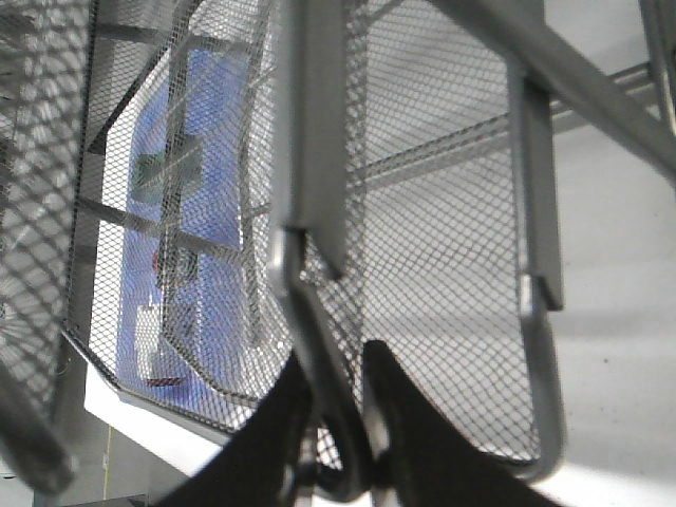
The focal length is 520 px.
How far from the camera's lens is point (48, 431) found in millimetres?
69

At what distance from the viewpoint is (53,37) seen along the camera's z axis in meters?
0.175

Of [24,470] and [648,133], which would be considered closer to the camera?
[24,470]

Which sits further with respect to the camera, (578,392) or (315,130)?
(578,392)

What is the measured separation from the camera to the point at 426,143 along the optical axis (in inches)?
9.52

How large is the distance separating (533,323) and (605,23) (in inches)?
4.75

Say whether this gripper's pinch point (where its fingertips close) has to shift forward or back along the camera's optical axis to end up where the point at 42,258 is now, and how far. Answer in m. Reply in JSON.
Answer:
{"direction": "forward", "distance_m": 0.032}

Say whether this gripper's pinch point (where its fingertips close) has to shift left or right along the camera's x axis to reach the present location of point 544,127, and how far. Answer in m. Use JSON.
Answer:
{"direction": "right", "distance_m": 0.045}

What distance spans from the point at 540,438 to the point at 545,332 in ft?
0.106

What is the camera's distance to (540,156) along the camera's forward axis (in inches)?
4.67

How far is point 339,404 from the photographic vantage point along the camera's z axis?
85 mm

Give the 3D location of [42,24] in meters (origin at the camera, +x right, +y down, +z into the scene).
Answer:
(-0.098, -0.072, 0.175)

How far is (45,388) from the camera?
120 mm

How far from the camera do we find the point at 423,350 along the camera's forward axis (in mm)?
239

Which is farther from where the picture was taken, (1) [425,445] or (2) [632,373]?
(2) [632,373]

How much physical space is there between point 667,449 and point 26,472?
0.166 metres

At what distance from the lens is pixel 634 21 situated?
0.554 ft

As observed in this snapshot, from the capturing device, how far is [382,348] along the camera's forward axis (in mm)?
110

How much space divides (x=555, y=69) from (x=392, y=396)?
7.6 cm

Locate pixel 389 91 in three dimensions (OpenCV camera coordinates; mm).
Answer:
(28, -76, 264)

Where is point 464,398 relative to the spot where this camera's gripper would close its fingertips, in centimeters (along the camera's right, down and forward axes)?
(5.1, 3.3, 10.0)

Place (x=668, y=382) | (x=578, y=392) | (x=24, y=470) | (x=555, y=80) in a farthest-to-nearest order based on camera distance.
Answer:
1. (x=578, y=392)
2. (x=668, y=382)
3. (x=555, y=80)
4. (x=24, y=470)

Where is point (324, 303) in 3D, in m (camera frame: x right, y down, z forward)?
(-0.002, 0.011, 0.090)

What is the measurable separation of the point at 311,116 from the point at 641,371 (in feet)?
0.465

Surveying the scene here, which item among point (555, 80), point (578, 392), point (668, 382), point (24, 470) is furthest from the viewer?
point (578, 392)

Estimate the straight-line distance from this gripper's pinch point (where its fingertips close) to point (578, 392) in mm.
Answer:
103

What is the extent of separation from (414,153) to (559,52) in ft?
0.454
